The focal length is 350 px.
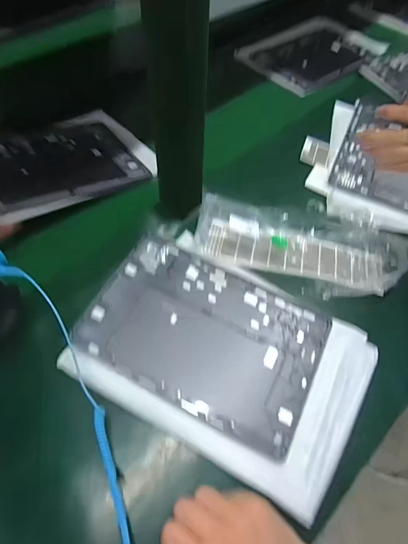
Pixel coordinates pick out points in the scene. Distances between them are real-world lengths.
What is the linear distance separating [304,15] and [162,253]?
822 mm

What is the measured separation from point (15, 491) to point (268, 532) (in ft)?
0.80

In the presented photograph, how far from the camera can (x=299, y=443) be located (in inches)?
13.54

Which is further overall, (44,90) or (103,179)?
(44,90)

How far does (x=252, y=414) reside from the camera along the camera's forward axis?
357 millimetres

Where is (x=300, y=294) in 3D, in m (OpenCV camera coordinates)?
(0.121, 0.028, 0.436)

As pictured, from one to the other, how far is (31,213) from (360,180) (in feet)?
1.59

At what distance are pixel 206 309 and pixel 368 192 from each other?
326 millimetres

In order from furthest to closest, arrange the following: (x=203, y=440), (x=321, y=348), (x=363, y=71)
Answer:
1. (x=363, y=71)
2. (x=321, y=348)
3. (x=203, y=440)

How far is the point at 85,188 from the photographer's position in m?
0.50

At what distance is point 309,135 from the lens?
0.62 m

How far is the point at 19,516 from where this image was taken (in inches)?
13.37

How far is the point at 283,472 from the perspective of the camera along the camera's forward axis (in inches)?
13.04

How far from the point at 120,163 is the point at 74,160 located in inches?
2.68

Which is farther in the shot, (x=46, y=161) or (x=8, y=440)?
(x=46, y=161)

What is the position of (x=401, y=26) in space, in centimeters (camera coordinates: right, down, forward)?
(48.2, -60.0, 85.7)

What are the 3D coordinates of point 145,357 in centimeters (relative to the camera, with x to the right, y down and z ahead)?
(-6.3, 9.1, 37.7)

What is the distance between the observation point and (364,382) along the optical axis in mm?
384

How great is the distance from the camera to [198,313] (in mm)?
412

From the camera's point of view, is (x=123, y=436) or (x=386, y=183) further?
(x=386, y=183)

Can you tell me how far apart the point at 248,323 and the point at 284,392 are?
0.276 feet

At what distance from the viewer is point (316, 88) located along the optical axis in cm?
69.6

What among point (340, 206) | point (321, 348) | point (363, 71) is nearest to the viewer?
point (321, 348)
